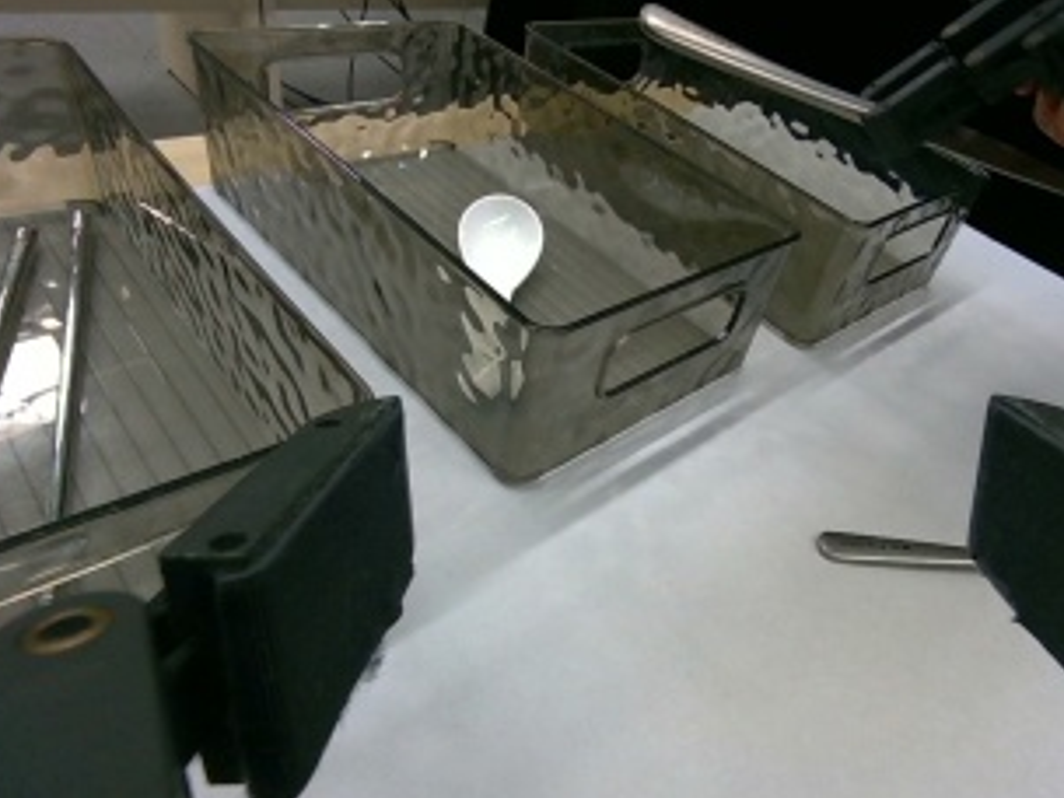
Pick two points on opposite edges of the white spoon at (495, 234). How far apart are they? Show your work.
Physical size ~ 4.6 cm
Endpoints: (465, 210), (533, 264)
Apparent size = sqrt((533 - 465)**2 + (264 - 210)**2) = 87 px
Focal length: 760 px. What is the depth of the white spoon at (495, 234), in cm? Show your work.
Distance from the camera = focal length * physical size / apparent size = 760 * 4.6 / 87 = 40.2 cm
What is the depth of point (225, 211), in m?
0.380
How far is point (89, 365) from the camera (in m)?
0.281
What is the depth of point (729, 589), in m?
0.274
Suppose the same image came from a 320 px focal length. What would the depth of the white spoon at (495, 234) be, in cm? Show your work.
Distance from the camera = focal length * physical size / apparent size = 320 * 4.6 / 87 = 16.9 cm
